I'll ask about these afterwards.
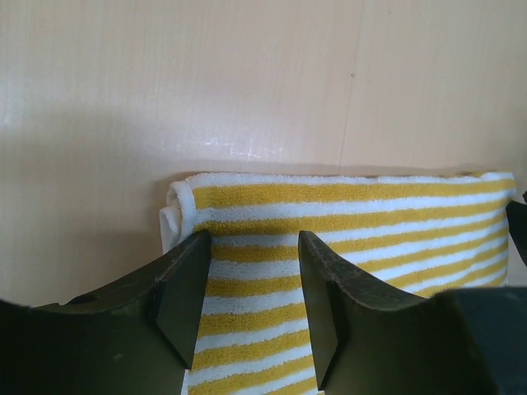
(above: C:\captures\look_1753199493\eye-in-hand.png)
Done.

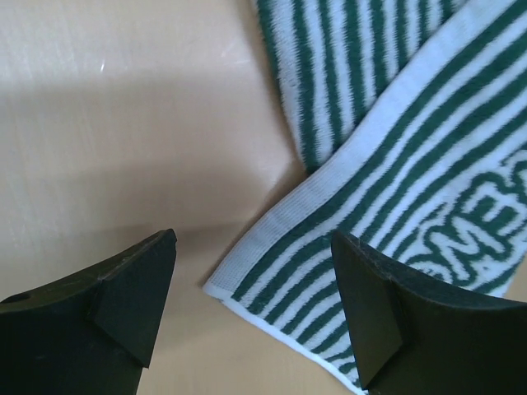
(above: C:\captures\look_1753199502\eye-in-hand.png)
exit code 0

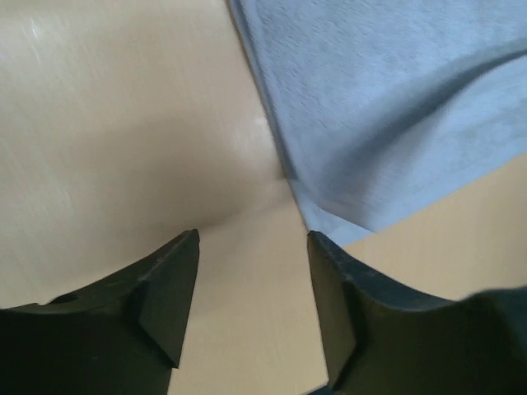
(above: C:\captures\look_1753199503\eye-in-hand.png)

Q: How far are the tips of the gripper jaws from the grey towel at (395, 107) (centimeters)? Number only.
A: 11.0
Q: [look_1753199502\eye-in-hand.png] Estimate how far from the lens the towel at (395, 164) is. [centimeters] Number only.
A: 18.6
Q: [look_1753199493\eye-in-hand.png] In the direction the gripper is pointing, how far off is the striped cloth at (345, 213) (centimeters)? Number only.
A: 3.0
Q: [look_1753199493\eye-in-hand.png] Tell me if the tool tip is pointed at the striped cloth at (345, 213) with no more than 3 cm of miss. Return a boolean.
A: false
